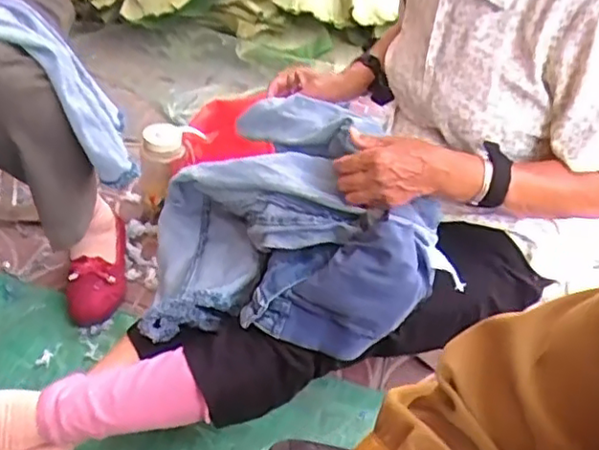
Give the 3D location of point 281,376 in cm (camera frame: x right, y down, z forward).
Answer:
(-2.0, 17.5, 73.5)

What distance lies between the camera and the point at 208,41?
1.494 m

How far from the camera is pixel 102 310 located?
98.4 centimetres

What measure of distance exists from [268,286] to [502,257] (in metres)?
0.298

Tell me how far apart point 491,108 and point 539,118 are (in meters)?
0.055

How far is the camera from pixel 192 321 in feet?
2.547

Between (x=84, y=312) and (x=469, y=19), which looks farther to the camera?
(x=84, y=312)

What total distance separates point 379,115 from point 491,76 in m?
0.187

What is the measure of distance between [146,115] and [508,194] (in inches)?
35.57

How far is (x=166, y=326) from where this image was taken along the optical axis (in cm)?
76.9

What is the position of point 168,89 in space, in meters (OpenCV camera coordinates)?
(-0.304, -0.315, 1.485)

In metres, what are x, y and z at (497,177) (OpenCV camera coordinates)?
(0.220, -0.053, 0.710)

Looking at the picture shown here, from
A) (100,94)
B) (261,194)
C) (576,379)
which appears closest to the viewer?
(576,379)

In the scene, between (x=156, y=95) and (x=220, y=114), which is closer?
(x=220, y=114)

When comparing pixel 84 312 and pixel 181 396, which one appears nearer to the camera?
pixel 181 396

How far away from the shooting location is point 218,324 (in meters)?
0.812

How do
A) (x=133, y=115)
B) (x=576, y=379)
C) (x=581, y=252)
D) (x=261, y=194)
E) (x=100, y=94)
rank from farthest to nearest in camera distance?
(x=133, y=115) > (x=581, y=252) > (x=100, y=94) > (x=261, y=194) > (x=576, y=379)

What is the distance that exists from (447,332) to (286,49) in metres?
0.927

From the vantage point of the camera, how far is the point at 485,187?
0.706 meters

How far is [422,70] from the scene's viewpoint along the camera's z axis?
77.3cm

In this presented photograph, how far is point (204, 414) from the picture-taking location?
726mm

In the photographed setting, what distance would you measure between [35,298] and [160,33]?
30.70 inches

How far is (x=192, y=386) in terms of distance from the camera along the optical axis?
71.7cm
